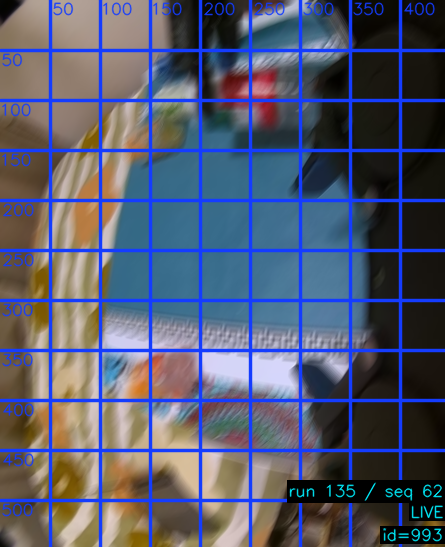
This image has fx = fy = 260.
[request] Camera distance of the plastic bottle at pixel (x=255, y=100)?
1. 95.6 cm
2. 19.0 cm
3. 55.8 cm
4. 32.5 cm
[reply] 2
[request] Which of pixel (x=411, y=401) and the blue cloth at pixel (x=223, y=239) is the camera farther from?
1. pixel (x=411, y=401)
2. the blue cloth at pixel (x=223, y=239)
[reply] 2
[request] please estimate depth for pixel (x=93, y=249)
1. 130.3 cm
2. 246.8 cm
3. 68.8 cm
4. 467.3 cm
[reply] 3
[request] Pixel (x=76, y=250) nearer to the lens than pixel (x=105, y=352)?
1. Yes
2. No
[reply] 2
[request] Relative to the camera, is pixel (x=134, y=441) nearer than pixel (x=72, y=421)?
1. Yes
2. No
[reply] 1
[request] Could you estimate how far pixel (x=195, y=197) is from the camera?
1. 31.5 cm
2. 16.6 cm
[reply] 1
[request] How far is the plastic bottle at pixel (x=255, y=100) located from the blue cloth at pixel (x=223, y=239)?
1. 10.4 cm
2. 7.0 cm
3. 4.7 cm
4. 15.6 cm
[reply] 4
